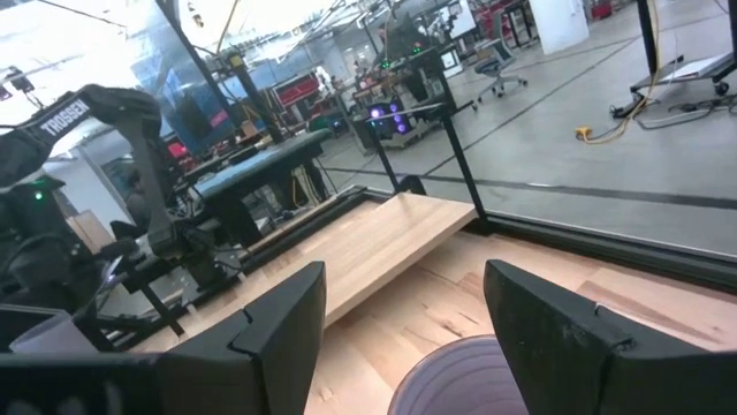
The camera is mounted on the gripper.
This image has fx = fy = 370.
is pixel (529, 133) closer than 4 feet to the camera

no

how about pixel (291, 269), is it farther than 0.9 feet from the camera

yes

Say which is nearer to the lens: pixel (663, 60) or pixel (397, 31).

pixel (663, 60)

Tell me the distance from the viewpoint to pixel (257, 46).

13.6 feet

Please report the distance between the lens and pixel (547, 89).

13.3 feet

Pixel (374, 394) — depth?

1.1 feet

